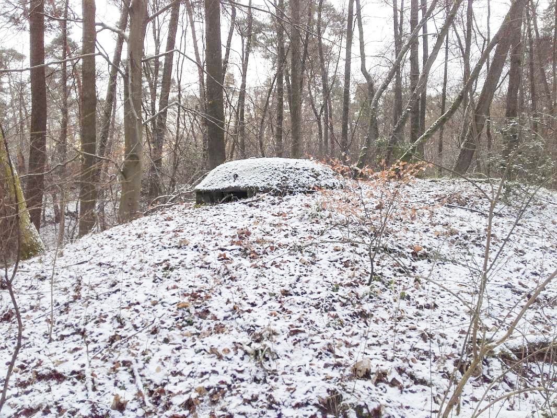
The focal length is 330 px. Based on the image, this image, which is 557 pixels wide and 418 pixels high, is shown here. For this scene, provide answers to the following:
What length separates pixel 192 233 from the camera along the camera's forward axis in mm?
4828

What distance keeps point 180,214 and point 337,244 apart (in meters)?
3.01

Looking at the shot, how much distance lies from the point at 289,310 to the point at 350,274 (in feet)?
3.06

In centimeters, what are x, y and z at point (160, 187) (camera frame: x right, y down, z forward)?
(-381, -70, 1058)

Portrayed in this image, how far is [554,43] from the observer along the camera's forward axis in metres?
11.8

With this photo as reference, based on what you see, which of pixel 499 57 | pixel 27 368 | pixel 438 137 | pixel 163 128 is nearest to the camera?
pixel 27 368

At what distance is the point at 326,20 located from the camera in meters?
15.5

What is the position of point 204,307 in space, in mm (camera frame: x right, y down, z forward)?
(-747, 988, 3293)

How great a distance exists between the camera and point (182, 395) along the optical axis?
2434mm

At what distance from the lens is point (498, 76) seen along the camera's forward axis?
7.79 metres

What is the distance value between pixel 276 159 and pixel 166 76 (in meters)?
6.16

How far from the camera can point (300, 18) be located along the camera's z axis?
9.03 metres

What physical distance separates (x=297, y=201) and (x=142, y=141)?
126 inches

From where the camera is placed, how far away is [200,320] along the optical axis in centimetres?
316

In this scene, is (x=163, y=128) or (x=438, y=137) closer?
(x=163, y=128)

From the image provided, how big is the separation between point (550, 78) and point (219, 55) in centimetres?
1462

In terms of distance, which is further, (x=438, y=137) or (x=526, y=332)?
(x=438, y=137)

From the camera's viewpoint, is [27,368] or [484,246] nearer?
[27,368]

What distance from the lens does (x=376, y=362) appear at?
2686 millimetres

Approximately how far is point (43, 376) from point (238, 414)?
65.6 inches

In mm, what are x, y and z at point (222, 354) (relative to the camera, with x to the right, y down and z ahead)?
(-471, 1231, 2777)

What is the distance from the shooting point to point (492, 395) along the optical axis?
253 cm

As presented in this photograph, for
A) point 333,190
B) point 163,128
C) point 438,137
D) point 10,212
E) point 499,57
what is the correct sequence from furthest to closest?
point 438,137, point 163,128, point 499,57, point 333,190, point 10,212
